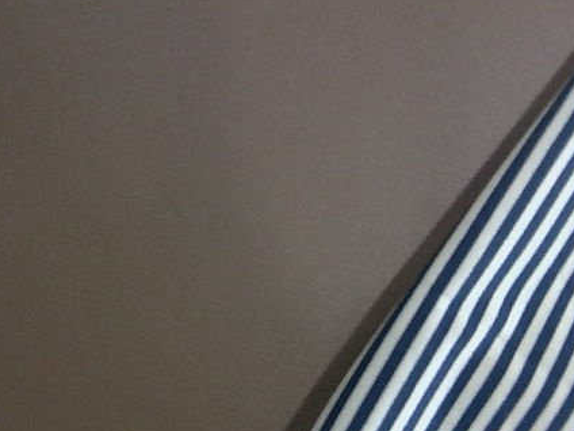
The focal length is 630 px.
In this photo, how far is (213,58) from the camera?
17.0 cm

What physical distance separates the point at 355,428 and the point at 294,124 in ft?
0.264

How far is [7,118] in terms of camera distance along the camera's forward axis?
0.160m

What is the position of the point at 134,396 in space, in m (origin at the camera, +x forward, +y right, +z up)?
(0.154, -0.038, -0.046)

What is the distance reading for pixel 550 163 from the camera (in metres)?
0.175

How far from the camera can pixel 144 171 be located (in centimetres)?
16.3

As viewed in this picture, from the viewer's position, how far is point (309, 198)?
16.8 centimetres

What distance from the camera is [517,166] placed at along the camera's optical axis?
0.175 m

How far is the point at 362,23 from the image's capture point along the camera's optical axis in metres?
0.177

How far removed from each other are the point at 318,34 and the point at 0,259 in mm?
103

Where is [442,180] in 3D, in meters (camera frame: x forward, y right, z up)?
(0.174, 0.041, 0.009)

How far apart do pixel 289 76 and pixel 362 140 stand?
2.6 centimetres

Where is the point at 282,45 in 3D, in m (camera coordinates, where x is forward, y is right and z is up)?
(0.173, -0.001, 0.046)

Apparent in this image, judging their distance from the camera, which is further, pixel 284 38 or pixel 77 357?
pixel 284 38

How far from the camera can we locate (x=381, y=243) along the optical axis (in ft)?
0.555

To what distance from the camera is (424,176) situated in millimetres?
174

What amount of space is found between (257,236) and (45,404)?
0.069m

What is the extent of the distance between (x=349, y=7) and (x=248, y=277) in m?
0.078
